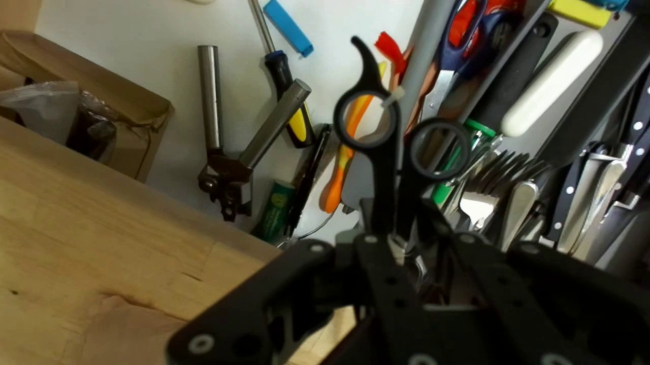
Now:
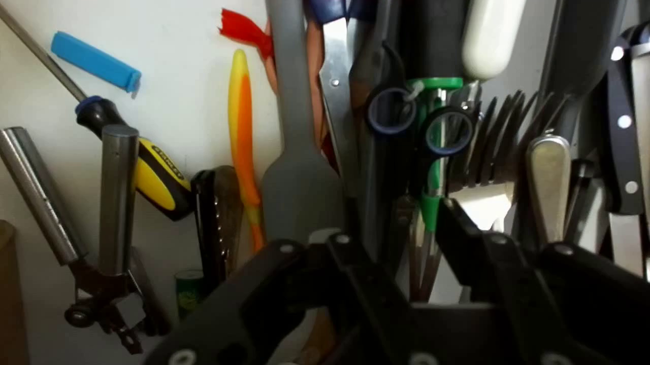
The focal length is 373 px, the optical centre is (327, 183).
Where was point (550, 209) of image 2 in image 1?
[512, 221]
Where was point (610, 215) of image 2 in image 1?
[541, 236]
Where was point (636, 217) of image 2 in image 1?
[553, 242]
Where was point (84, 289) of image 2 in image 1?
[213, 167]
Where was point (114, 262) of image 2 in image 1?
[252, 159]
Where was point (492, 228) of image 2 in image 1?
[477, 222]
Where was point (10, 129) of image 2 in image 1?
[212, 46]
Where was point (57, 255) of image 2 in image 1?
[207, 141]
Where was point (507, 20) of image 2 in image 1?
[539, 113]
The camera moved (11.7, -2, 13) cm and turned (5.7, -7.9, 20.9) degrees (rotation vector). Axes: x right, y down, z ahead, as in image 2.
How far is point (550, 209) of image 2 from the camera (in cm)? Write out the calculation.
Match in image 1: (512, 221)
Lens distortion: small
Corrected for the turn = (512, 221) rotated by (-5.7, 7.9, -20.9) degrees = (590, 178)
Parallax in x = 590 - 550 = 40 px
Pixels from centre = 590 - 327 = 263 px
Depth = (focal length × move right - pixels from centre × move ahead) / parallax = (373 × 11.7 - 263 × 13) / 40 = (4364.1 - 3419) / 40 = 945.1 / 40 = 23.6 cm
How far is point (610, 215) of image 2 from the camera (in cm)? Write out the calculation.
Match in image 1: (541, 236)
Lens distortion: small
Corrected for the turn = (541, 236) rotated by (-5.7, 7.9, -20.9) degrees = (630, 182)
Parallax in y = 182 - 215 = -33 px
Pixels from centre = 182 - 183 = -1 px
Depth = (focal length × move down - pixels from centre × move ahead) / parallax = (373 × (-2) - (-1) × 13) / (-33) = (-746 - (-13)) / (-33) = -733 / (-33) = 22.2 cm
